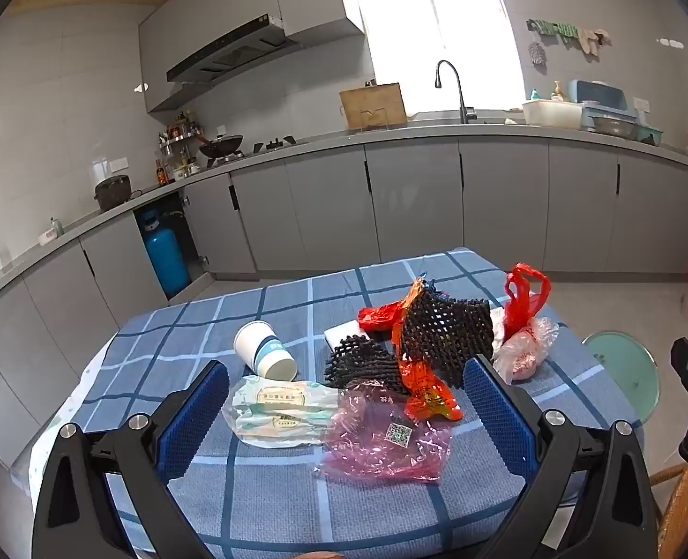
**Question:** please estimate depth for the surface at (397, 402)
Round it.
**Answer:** 28 cm

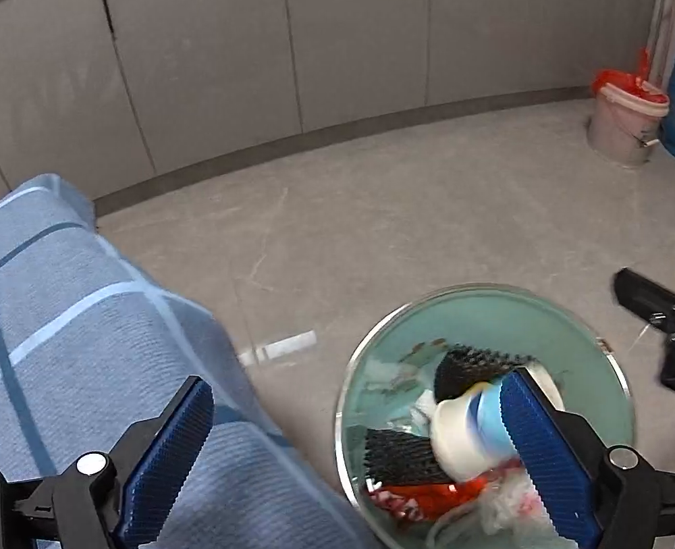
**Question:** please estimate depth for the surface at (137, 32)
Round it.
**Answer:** 77 cm

